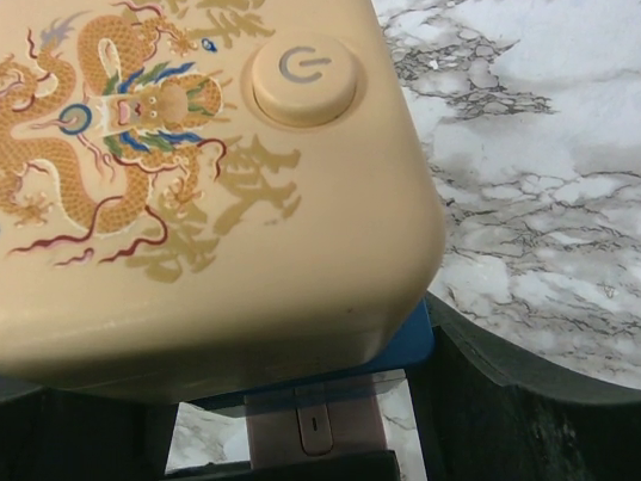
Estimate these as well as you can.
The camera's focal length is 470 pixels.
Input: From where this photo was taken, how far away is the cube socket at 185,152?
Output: 55 mm
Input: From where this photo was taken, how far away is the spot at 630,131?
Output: 281 mm
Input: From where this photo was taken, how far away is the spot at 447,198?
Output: 327 mm
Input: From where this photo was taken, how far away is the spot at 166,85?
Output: 58 mm
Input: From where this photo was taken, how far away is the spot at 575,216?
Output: 288 mm
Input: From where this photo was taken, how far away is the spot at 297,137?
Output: 55 mm
